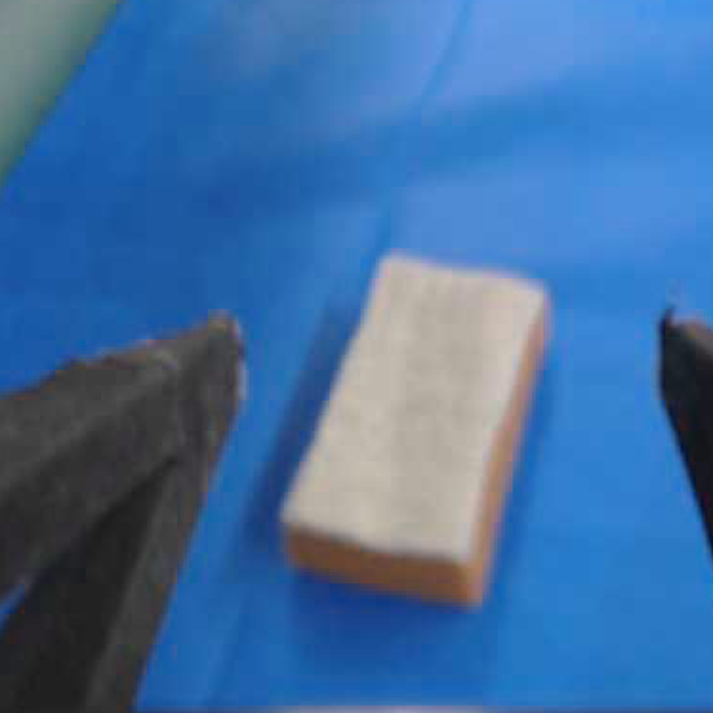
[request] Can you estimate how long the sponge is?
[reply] 10.0 cm
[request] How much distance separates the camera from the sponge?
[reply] 33.9 cm
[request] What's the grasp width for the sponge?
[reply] 5.9 cm
